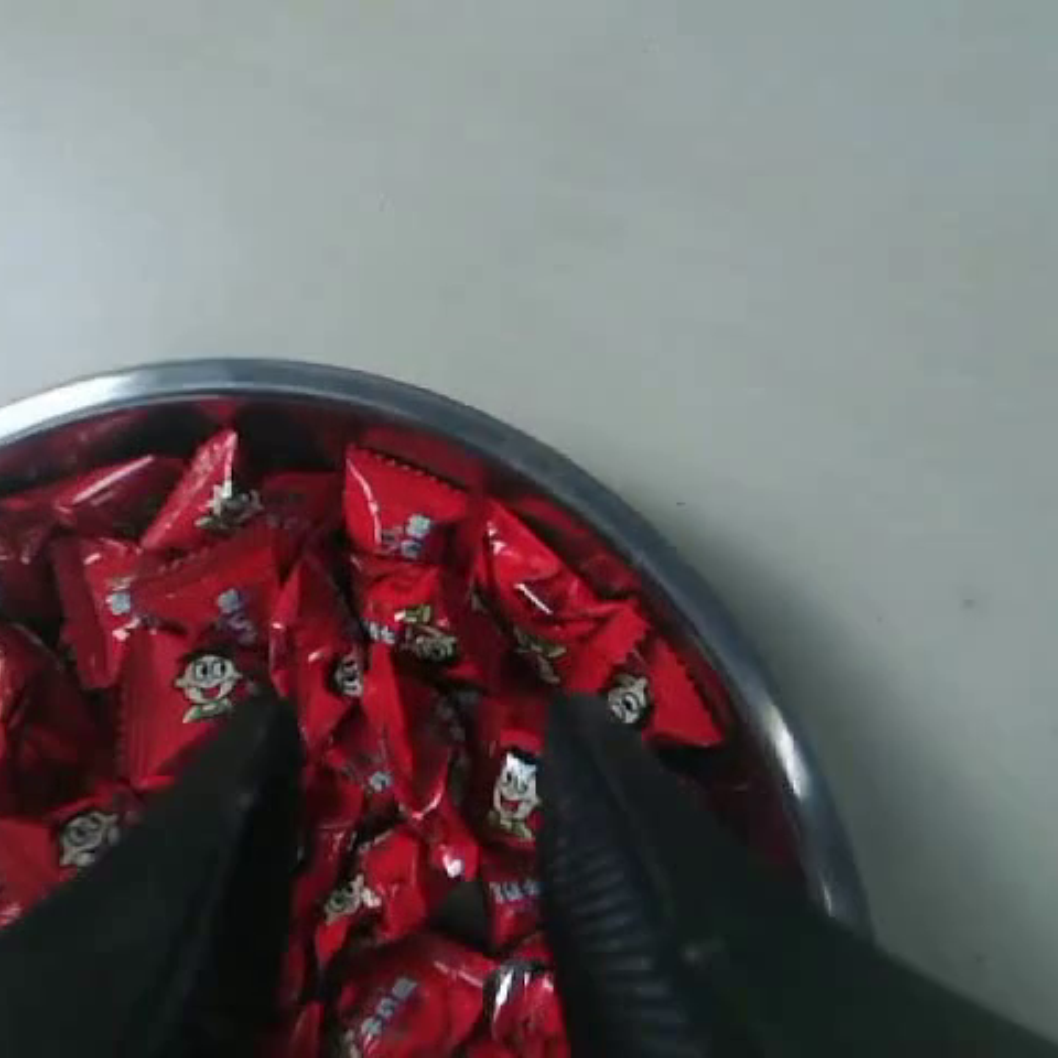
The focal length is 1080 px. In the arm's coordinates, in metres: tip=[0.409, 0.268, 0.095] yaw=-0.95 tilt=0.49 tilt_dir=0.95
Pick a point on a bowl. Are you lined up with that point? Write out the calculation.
Bowl: pixel (144, 408)
Spot straight below the gripper: (491, 700)
Gap right in the picture ≈ -0.069 m
Gap up in the picture ≈ 0.056 m
Picture right, in the arm's axes = (cos(yaw), sin(yaw)) = (cos(-0.95), sin(-0.95)) = (0.582, -0.813)
Picture up, in the arm's axes = (-sin(yaw), cos(yaw)) = (0.813, 0.582)
Move = gap right × picture right + gap up × picture up = -0.069 × (0.582, -0.813) + 0.056 × (0.813, 0.582) = (0.005, 0.089) m
Target = tip + move = (0.409, 0.268) + (0.005, 0.089) = (0.414, 0.357) m
Distance to move = √(0.005² + 0.089²) = 0.089 m
Lined up (within 0.02 m)? 0.089 ≥ 0.02, so no
